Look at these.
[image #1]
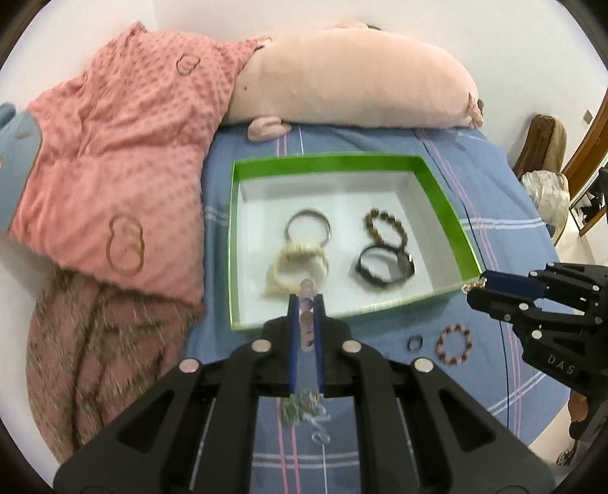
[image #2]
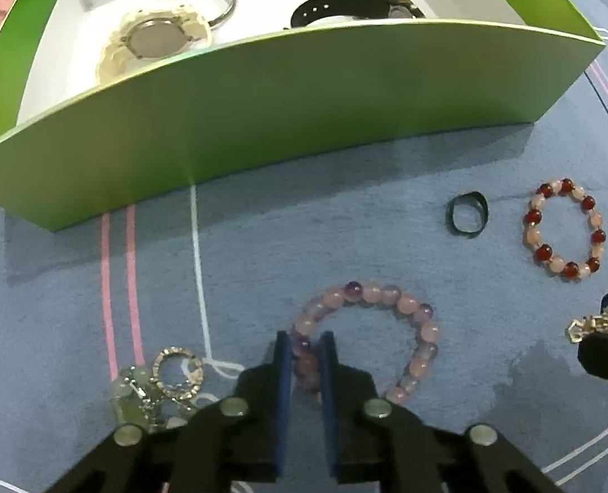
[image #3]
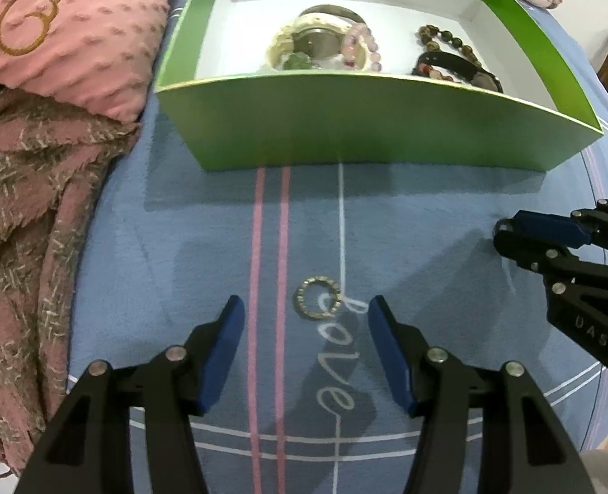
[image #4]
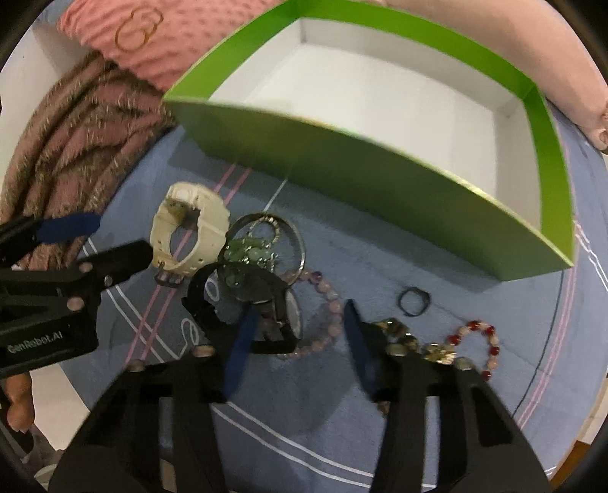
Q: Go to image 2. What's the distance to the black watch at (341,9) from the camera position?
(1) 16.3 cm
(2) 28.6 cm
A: 1
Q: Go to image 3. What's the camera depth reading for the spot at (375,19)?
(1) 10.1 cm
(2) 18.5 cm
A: 2
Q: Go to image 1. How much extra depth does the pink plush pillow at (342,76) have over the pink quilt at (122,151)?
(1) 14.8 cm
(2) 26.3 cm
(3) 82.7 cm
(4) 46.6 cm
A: 1
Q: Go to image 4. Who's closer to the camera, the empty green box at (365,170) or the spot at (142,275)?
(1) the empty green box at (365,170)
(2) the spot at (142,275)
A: 1
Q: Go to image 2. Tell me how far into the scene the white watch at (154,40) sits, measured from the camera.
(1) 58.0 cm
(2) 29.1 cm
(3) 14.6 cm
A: 3
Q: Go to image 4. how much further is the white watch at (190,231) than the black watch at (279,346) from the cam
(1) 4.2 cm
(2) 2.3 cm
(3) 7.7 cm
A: 1
